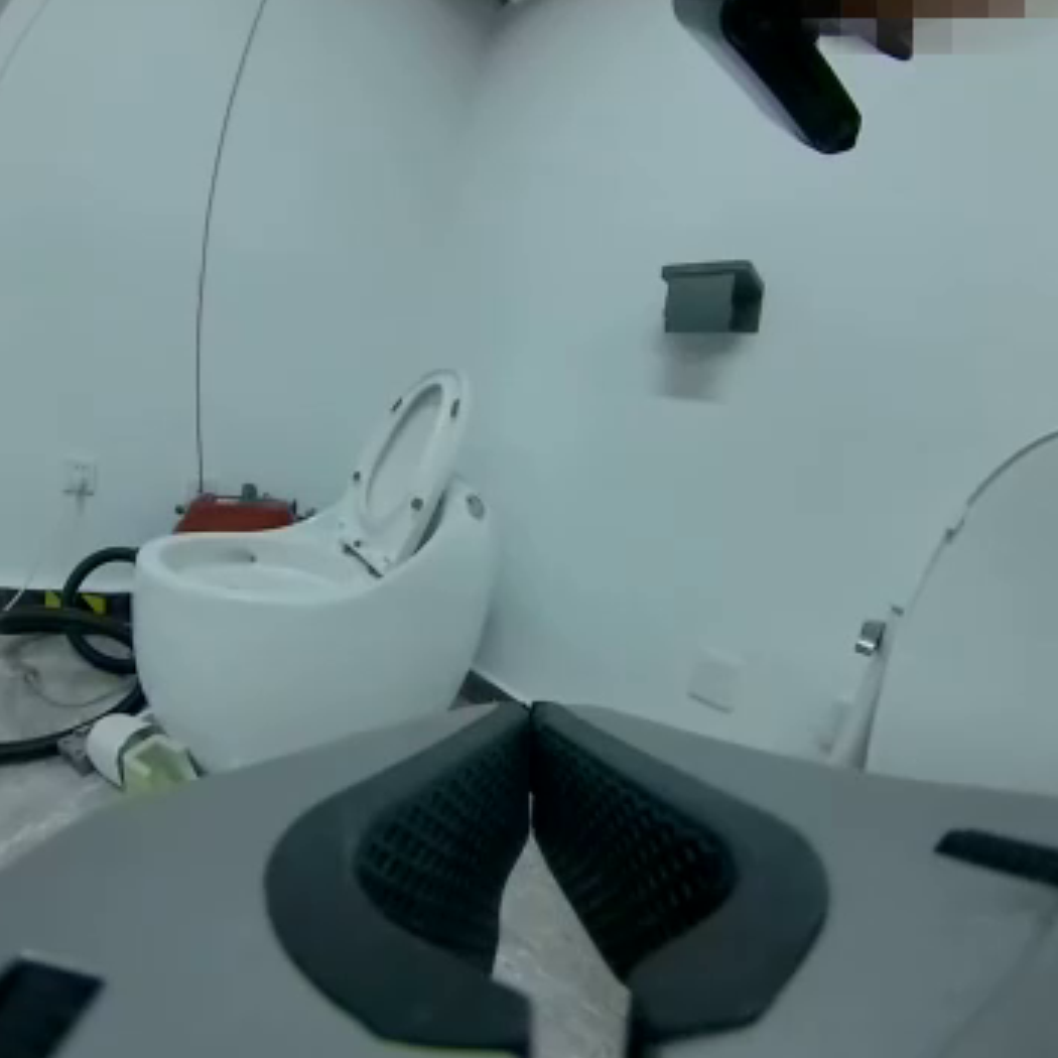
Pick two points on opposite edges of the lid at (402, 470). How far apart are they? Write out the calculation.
Actual span ≈ 43.7 cm
Edges: (365, 562), (444, 372)
Apparent span = √((444 − 365)² + (562 − 372)²) = 206 px
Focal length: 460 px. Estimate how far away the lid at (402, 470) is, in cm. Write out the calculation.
Distance from the camera = focal length × actual span ÷ apparent span = 460 × 43.7 ÷ 206 = 97.6 cm
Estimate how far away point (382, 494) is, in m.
0.993
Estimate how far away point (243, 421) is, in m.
1.289
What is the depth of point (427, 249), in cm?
161.6
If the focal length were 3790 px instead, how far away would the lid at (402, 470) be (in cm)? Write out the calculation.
Distance from the camera = focal length × actual span ÷ apparent span = 3790 × 43.7 ÷ 206 = 804.0 cm
